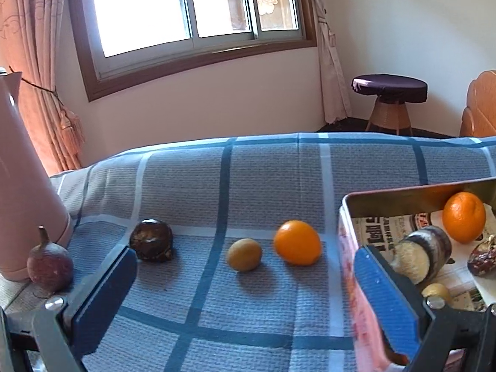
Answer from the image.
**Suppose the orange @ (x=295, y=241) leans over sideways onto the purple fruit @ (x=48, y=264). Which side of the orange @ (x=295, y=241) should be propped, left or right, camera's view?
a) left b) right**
a) left

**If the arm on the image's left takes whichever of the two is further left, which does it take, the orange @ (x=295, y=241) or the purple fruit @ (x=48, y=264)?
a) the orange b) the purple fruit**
b) the purple fruit

